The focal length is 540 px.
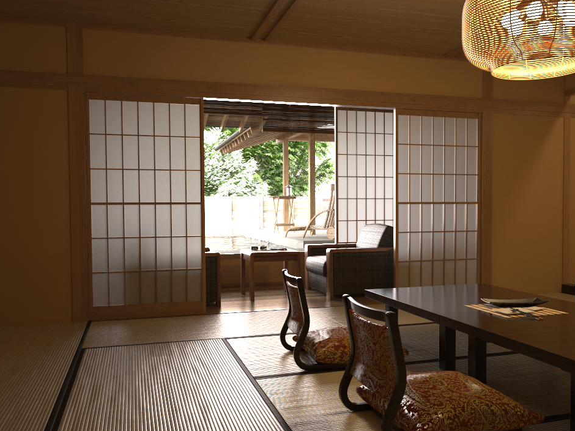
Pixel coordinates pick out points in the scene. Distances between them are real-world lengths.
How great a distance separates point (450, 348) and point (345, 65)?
3.10m

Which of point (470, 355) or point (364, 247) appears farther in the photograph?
point (364, 247)

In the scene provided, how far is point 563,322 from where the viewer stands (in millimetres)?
2712

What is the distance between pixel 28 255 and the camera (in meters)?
4.49

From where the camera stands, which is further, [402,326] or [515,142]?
[515,142]

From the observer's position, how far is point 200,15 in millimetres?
4415

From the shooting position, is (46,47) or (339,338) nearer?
(339,338)

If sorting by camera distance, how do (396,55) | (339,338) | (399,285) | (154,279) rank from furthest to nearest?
(399,285), (154,279), (396,55), (339,338)

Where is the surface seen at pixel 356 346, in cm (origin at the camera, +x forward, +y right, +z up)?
(244, 32, -59)

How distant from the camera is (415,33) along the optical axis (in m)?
4.85

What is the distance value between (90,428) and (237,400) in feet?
2.22

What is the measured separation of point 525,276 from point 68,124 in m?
4.79

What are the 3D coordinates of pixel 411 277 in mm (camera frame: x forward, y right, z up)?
(8222, 1900, -953)

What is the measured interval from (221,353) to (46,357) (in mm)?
1106

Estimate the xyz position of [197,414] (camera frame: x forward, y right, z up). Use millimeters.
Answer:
(2472, -411, -915)

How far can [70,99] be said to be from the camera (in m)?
4.56

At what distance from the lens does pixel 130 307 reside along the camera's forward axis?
4722 millimetres

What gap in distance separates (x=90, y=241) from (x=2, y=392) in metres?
1.96

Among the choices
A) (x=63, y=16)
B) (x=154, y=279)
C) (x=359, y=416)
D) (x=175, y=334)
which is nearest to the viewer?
(x=359, y=416)

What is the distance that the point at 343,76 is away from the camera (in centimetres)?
523

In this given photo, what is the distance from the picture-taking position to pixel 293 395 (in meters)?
2.71

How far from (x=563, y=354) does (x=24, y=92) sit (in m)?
4.29

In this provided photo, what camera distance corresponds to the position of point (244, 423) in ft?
7.75
